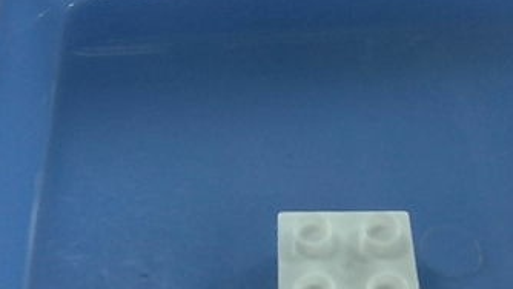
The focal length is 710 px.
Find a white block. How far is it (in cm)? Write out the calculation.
Pixel: (349, 277)
Edge pixels: (278, 282), (417, 282)
Size in the image = 417 − 278 = 139 px
Real size ≈ 3.1 cm
Depth = focal length × real size ÷ size in the image = 710 × 3.1 ÷ 139 = 15.8 cm
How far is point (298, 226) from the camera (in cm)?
16.7
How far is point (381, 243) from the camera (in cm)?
16.4
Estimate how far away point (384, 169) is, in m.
0.206
